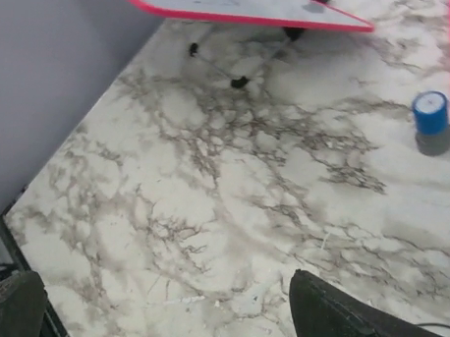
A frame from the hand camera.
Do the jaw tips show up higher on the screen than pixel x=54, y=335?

Yes.

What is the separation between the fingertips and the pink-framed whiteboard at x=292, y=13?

~423mm.

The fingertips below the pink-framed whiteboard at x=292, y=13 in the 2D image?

Yes.

